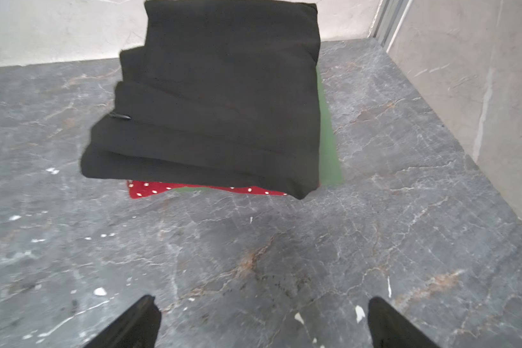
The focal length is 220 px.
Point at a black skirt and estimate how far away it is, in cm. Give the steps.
Position in the image: (222, 90)
Edges: (115, 97), (318, 98)
Span in the image = √((318 - 115)² + (98 - 97)²) = 203 px
Real span ≈ 17.4 cm
Distance from the camera = focal length · real span / span in the image = 220 · 17.4 / 203 = 18.9 cm
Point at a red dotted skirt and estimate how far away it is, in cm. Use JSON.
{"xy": [148, 189], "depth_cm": 21.7}
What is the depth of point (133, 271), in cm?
18.1
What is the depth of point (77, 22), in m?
0.33
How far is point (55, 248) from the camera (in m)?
0.19
